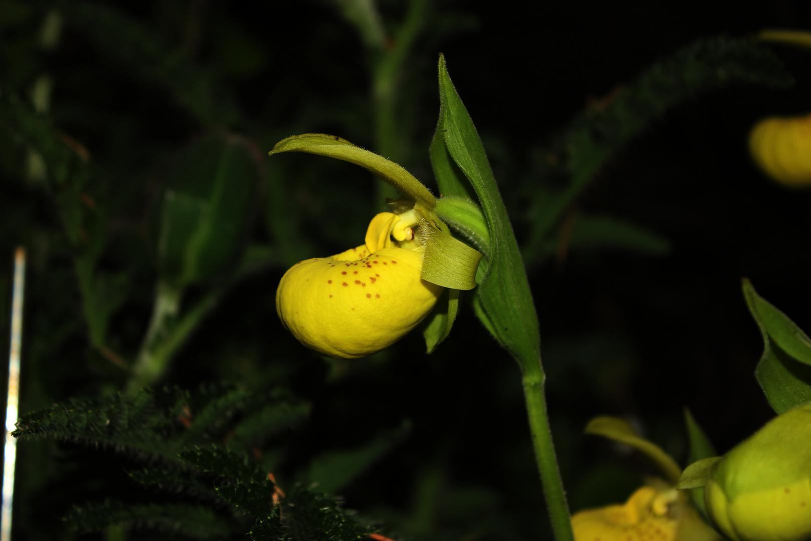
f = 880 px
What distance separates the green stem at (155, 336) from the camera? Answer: The camera is 9 in from the green stem at (155, 336).
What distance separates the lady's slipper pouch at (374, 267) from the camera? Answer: The camera is 6 in from the lady's slipper pouch at (374, 267).
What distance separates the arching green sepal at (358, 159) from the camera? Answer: The camera is 6 in from the arching green sepal at (358, 159).
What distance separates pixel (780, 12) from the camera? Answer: The camera is 12 in from pixel (780, 12).
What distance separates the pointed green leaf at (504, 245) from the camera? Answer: The camera is 6 in from the pointed green leaf at (504, 245).
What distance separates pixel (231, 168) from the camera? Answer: The camera is 9 in from pixel (231, 168).
